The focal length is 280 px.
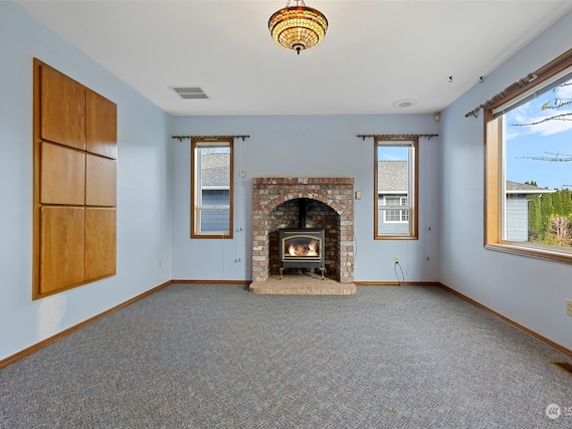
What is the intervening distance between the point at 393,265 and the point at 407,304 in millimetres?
1013

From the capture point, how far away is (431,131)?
4.21m

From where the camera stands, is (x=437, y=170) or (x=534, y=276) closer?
(x=534, y=276)

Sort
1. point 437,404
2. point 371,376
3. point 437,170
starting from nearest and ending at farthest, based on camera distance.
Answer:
point 437,404
point 371,376
point 437,170

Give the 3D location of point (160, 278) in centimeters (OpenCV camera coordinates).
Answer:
(-182, 94, 418)

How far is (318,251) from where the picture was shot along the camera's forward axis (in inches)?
167

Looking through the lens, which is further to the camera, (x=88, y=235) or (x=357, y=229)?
(x=357, y=229)

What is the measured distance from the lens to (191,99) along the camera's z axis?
3864 millimetres

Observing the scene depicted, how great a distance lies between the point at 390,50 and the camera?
102 inches

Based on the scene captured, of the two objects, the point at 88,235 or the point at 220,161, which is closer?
the point at 88,235

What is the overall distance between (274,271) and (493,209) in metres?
3.14

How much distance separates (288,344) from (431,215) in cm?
309

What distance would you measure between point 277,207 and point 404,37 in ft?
9.53

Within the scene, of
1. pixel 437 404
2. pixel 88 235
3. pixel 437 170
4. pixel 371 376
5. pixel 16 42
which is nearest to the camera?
pixel 437 404

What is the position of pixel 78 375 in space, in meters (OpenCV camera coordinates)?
(-1.38, 1.07, 1.95)

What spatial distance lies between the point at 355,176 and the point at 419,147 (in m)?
1.08

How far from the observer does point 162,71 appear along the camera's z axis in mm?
3101

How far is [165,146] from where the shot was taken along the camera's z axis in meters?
4.36

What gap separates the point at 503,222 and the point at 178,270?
14.5ft

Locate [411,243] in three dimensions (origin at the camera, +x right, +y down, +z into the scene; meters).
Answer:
(1.94, 0.45, 4.23)

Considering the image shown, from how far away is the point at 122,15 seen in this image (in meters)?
2.23

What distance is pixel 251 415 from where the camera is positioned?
1.51 m

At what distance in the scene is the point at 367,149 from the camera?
4.28 meters
